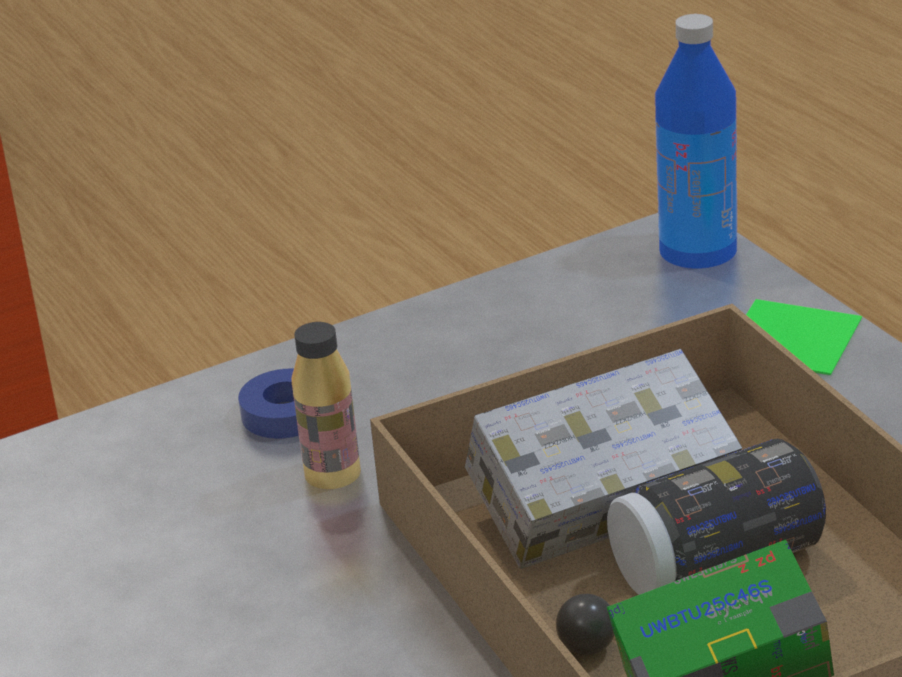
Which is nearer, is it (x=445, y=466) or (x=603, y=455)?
(x=603, y=455)

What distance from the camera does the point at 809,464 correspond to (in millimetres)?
1468

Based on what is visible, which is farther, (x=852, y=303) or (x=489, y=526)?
(x=852, y=303)

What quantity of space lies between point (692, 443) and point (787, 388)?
0.123m

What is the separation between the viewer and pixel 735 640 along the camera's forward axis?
4.195 ft

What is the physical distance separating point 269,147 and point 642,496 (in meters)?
2.809

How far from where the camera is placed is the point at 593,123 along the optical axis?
4154 mm

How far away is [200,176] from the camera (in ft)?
13.419

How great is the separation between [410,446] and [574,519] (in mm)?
151

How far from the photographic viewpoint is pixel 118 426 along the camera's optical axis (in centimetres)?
170.7

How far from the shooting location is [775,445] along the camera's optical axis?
4.852ft

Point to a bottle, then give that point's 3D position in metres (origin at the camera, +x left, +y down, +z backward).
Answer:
[696,152], at (-0.202, -0.153, -1.788)

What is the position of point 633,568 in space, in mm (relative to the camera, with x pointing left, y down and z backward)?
(-122, 154, -1461)

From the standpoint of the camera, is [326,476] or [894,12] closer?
[326,476]

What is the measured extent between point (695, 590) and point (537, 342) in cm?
48.8

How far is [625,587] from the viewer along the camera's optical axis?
1483mm

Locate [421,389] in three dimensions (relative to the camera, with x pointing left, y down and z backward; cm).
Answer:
(2.3, 4.0, -171.9)

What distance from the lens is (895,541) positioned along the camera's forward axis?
1503 millimetres
